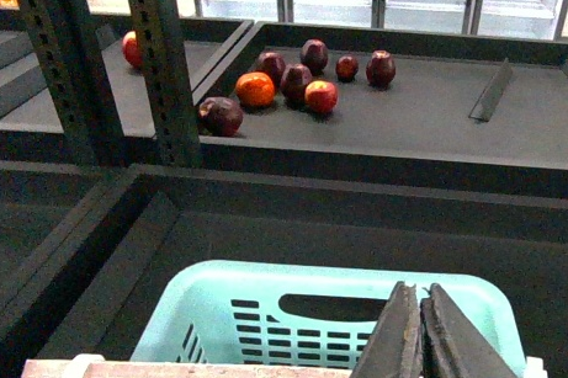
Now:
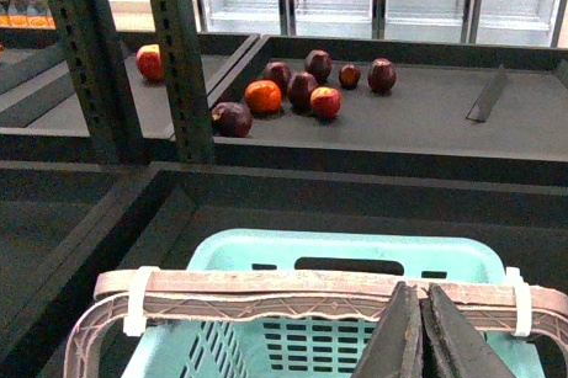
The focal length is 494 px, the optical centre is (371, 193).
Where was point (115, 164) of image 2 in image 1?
[92, 165]
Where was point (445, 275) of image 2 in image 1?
hidden
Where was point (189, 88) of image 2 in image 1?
[170, 86]
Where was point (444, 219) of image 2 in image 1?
[444, 232]
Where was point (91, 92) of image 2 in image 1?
[64, 89]
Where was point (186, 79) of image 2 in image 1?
[167, 77]
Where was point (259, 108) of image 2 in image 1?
[250, 102]
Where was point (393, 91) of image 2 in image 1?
[393, 85]
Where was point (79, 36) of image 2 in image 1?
[49, 27]
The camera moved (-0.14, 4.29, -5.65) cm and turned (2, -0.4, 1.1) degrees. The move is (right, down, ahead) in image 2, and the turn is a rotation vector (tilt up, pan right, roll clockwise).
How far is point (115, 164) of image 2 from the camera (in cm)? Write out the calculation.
Same point in image 1: (92, 165)
Lens distortion: small
Corrected for the turn = (92, 165) rotated by (-2, 0.4, -1.1) degrees = (97, 188)
Parallax in y = 188 - 164 = 24 px
Pixels from centre = 188 - 193 = -5 px
Depth = (focal length * move down - pixels from centre * move ahead) / parallax = (494 * 4.29 - (-5) * (-5.65)) / 24 = (2119.26 - 28.25) / 24 = 2091.01 / 24 = 87.1 cm
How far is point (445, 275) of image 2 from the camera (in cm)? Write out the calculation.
Same point in image 1: hidden, so can't triangulate
Depth: about 48.8 cm
